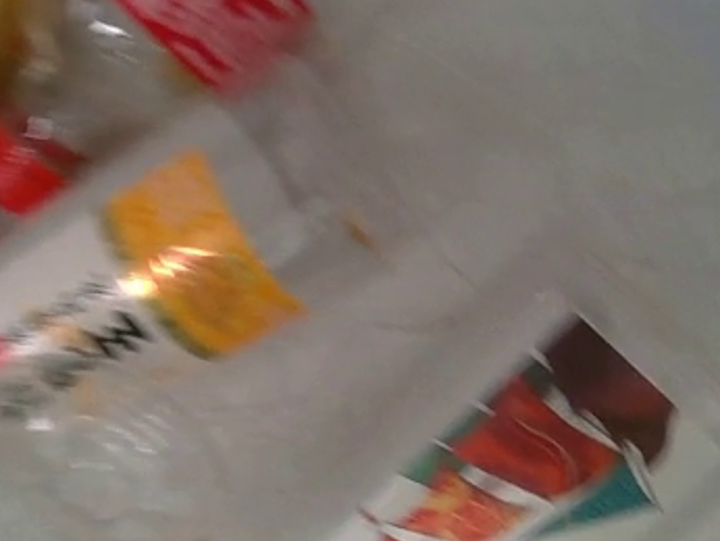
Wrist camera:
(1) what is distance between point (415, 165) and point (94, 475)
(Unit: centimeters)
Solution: 11.5 cm
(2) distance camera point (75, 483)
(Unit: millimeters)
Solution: 181 mm
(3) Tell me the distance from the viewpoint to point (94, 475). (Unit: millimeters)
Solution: 180 mm
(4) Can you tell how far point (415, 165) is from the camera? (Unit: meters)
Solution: 0.226 m
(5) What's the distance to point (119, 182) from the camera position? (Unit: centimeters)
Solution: 18.7 cm
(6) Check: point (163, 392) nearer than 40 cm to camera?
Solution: Yes
